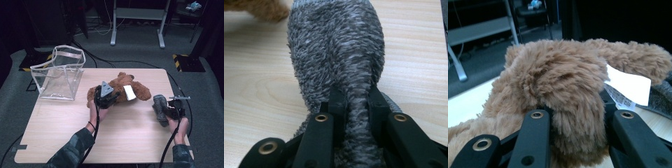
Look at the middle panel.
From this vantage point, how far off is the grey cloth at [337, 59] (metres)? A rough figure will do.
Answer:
0.09
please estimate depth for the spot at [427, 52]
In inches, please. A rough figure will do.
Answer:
7
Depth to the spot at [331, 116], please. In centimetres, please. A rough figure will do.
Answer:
7
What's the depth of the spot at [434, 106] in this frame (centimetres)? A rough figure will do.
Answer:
16
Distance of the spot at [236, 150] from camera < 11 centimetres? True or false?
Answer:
false
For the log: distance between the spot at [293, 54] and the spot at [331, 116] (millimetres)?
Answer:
57
